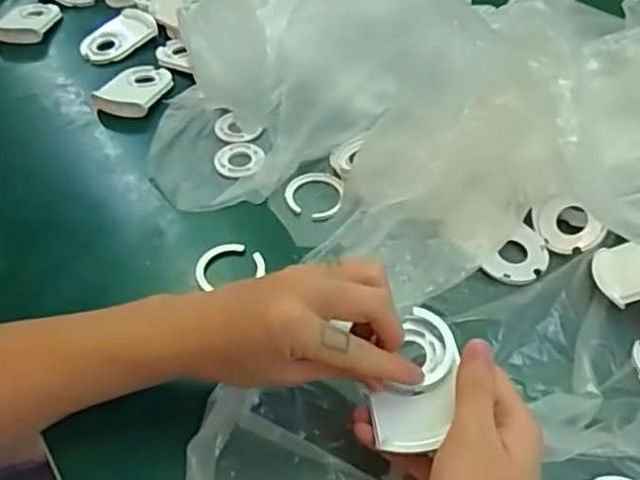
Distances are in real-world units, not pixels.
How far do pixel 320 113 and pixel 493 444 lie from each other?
0.333 meters

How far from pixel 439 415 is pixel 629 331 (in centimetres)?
17.7

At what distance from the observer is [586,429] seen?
0.382 meters

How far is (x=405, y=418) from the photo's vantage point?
0.357 metres

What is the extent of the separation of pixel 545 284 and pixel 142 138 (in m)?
0.378

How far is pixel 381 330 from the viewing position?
1.150ft

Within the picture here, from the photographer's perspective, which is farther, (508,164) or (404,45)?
(404,45)

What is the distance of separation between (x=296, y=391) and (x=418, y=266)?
0.420 ft

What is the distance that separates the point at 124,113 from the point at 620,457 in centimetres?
50.4

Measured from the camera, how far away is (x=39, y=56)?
27.47 inches

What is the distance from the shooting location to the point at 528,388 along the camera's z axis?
0.414m

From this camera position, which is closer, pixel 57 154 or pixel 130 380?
pixel 130 380

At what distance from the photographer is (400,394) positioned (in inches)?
14.44

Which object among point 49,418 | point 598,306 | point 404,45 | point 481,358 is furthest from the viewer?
point 404,45

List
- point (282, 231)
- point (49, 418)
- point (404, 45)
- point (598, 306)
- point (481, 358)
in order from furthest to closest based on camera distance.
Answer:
point (404, 45)
point (282, 231)
point (598, 306)
point (49, 418)
point (481, 358)

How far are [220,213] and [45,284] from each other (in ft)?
0.470

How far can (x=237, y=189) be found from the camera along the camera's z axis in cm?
53.6

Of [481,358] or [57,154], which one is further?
[57,154]

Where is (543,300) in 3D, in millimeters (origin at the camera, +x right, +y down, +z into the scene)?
(154, 42, 439)

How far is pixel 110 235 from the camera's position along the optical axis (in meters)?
0.513

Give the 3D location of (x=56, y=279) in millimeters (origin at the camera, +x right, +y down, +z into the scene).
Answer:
(-201, 30, 483)

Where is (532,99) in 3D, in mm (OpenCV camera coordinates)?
(147, -98, 443)

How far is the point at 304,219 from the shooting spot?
523 millimetres
